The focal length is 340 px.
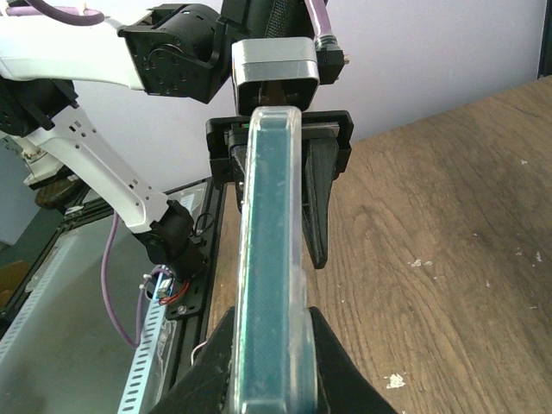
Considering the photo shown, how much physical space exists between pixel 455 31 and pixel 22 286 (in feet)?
3.741

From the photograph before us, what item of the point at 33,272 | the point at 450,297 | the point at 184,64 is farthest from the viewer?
the point at 33,272

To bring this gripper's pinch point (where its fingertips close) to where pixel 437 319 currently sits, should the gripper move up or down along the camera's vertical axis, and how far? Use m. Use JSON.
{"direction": "down", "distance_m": 0.101}

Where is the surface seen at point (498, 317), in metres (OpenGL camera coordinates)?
(0.255, -0.126, -0.380)

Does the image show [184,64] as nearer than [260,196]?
No

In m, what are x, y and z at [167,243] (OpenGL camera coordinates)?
(-0.168, -0.058, -0.531)

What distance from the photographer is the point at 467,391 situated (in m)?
0.341

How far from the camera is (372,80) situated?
2.358ft

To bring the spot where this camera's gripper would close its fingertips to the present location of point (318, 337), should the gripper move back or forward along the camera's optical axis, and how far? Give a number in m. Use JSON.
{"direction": "back", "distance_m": 0.018}

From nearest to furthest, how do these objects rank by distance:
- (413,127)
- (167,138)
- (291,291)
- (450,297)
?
(291,291) < (450,297) < (413,127) < (167,138)

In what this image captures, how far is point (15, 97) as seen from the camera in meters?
0.375

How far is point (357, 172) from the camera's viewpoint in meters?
0.658

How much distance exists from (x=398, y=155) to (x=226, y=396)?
0.647m

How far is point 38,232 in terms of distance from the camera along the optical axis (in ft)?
9.848

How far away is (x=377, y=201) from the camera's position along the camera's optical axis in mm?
582

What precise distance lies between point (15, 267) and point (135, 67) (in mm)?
1413

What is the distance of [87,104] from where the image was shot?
74.6 cm

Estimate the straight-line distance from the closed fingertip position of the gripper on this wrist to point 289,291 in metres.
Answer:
0.036

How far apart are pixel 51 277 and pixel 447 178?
0.901 meters

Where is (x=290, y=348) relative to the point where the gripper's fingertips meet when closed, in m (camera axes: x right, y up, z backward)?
(0.001, 0.009, 0.035)

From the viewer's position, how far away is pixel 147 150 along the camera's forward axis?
0.824 m

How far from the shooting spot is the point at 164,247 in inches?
21.18

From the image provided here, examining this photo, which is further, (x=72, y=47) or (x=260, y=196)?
(x=72, y=47)

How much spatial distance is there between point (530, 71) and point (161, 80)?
30.94 inches

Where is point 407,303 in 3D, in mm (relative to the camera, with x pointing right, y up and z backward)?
(172, -124, -432)

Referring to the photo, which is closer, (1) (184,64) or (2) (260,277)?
(2) (260,277)

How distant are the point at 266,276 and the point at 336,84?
0.725 meters
